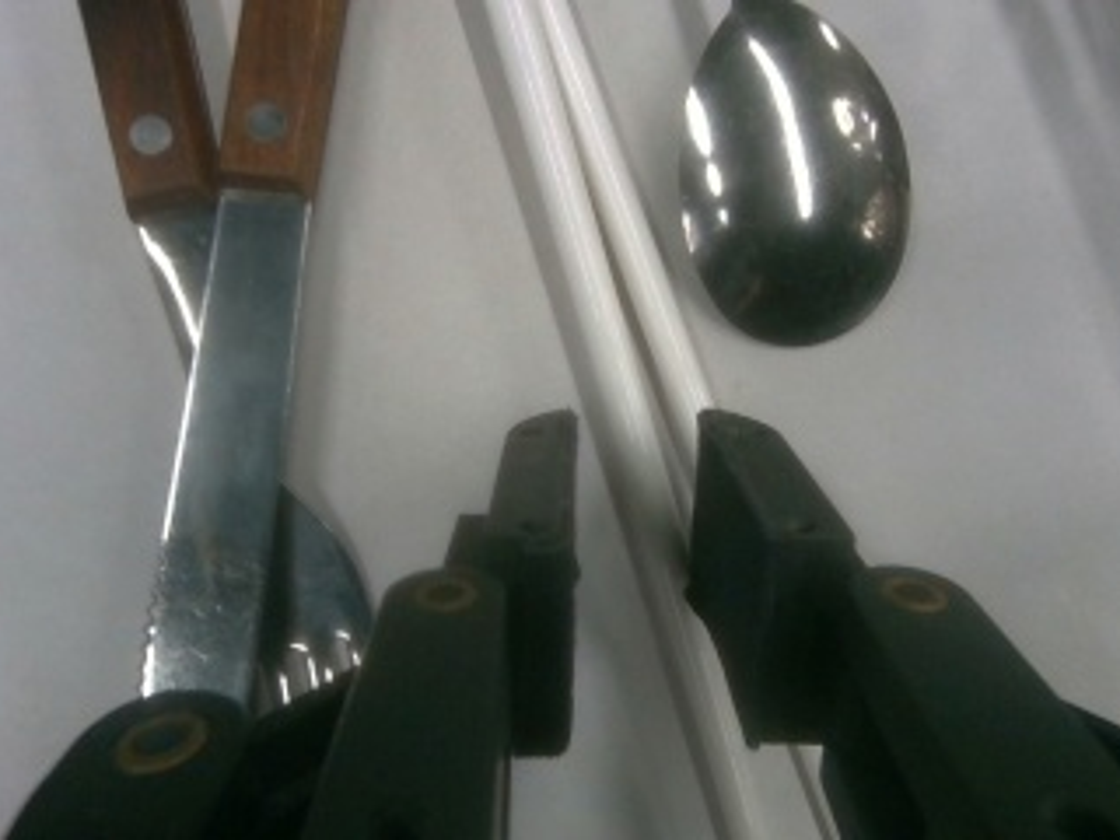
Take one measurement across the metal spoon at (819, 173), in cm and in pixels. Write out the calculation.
Physical size ~ 3.5 cm
Edge pixels: (680, 173), (908, 173)
Apparent size = 908 - 680 = 228 px
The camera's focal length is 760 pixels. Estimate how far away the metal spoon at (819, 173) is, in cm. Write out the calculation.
Depth = focal length * physical size / apparent size = 760 * 3.5 / 228 = 11.7 cm
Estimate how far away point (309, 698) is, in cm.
6.7
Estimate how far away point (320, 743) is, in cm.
6.4
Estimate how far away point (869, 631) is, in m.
0.063
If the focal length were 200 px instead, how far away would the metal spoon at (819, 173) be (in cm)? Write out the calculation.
Depth = focal length * physical size / apparent size = 200 * 3.5 / 228 = 3.1 cm
